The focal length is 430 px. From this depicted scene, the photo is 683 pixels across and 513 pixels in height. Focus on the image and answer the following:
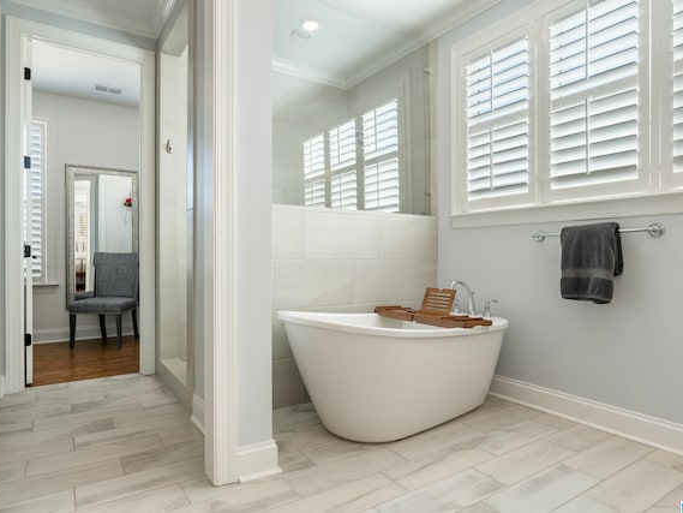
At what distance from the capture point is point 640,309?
2104 mm

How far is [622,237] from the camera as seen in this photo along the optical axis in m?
2.17

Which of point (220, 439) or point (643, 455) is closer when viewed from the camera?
point (220, 439)

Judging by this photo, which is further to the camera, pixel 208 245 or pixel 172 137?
pixel 172 137

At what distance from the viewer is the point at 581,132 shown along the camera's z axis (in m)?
2.32

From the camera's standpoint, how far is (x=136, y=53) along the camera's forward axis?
128 inches

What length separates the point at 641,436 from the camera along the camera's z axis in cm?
207

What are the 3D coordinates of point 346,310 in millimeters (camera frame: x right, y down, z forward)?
(28, 339, 2709)

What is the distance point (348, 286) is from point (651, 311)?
5.09ft

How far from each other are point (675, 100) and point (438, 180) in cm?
142

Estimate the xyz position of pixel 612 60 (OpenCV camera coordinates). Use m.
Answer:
(1.34, -0.97, 2.19)

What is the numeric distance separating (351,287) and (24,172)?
93.0 inches

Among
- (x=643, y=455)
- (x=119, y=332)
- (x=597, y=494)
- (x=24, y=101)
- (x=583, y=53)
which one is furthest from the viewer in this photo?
(x=119, y=332)

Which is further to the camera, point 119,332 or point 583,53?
point 119,332

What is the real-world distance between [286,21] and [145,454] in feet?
8.29

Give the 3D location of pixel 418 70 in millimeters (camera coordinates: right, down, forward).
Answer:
(567, -1381, 3230)

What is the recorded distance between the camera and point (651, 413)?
2060 mm

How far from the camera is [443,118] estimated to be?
3106 mm

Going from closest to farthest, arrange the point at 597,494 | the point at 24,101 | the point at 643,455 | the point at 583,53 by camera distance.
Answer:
1. the point at 597,494
2. the point at 643,455
3. the point at 583,53
4. the point at 24,101

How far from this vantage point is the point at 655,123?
2049mm

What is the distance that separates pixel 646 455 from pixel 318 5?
306 centimetres

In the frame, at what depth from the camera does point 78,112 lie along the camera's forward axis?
4.75m

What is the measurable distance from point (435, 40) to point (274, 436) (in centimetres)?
286
